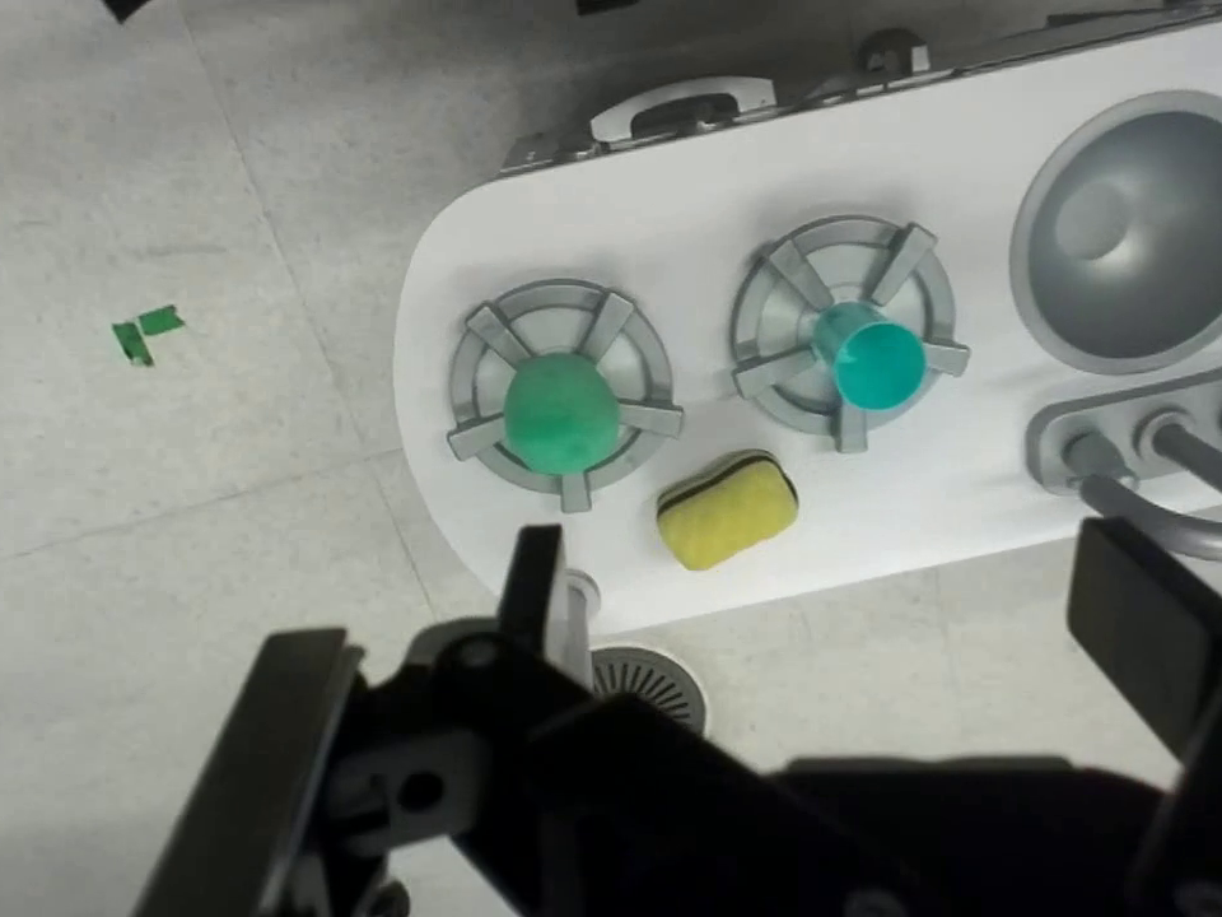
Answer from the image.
**To put the cup dead centre, is aiming the camera a bit more to the left the correct fix?
A. yes
B. no**
B. no

**In pixel coordinates where y counts downward from the top row, which of the sponge or the cup has the larger y value?
A. the sponge
B. the cup**
A. the sponge

